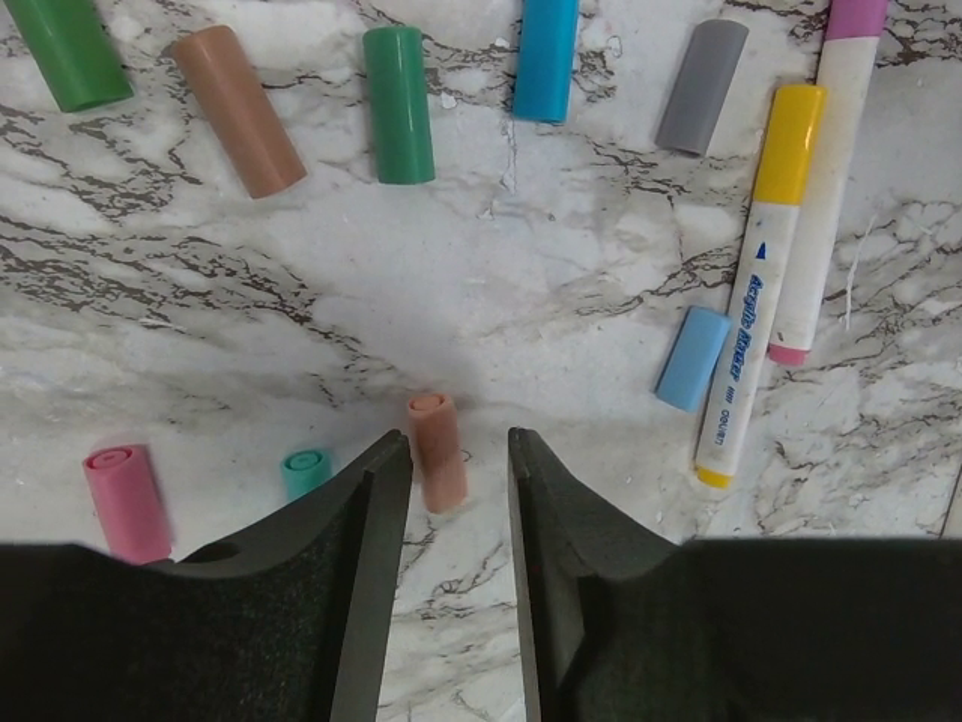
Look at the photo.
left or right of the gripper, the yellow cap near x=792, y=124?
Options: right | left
right

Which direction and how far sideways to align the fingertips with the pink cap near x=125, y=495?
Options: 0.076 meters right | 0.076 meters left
0.076 meters left

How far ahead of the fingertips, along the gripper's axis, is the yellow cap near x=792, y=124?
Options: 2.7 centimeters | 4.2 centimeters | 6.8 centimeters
6.8 centimeters

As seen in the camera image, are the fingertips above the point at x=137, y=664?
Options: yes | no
yes

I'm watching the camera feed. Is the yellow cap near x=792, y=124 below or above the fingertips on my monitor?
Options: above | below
above

